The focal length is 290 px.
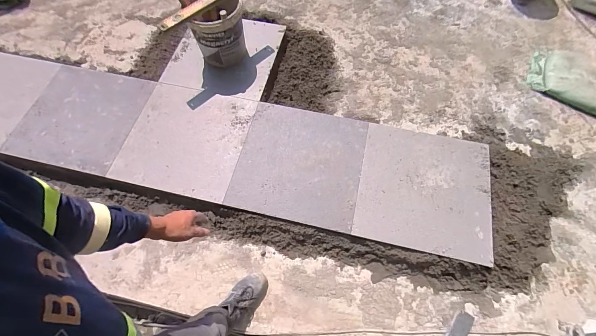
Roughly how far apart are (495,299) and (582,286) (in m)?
0.427

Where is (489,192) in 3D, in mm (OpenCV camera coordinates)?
(919, 116, 1410)

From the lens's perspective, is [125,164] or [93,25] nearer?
[125,164]

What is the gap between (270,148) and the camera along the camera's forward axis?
150.8 cm

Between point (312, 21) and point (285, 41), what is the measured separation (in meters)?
0.357

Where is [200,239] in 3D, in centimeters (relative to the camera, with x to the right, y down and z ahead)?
(-47.2, 34.8, 142.5)

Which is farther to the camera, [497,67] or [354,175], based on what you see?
[497,67]

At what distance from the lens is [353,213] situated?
1344 mm

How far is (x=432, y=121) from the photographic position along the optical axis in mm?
1741

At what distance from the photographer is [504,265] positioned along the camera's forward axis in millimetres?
1314

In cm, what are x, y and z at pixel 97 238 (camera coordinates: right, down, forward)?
(-33.0, 11.6, 48.1)

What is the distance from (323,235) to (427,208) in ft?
1.668

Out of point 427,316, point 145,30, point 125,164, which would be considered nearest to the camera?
point 427,316

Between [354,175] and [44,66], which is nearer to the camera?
[354,175]

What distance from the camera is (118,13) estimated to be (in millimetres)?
2251

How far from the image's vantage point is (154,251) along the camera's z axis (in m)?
1.384

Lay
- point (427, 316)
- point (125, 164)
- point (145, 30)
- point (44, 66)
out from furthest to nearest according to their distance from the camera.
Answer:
point (145, 30) → point (44, 66) → point (125, 164) → point (427, 316)

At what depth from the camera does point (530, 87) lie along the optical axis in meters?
1.853

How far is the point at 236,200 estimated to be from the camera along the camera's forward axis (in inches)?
54.42

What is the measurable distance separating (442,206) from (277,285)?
85.0 cm

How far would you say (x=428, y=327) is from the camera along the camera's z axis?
125.4 cm

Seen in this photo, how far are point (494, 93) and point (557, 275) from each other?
108.0 centimetres

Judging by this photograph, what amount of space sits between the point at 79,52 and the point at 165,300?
1823 mm
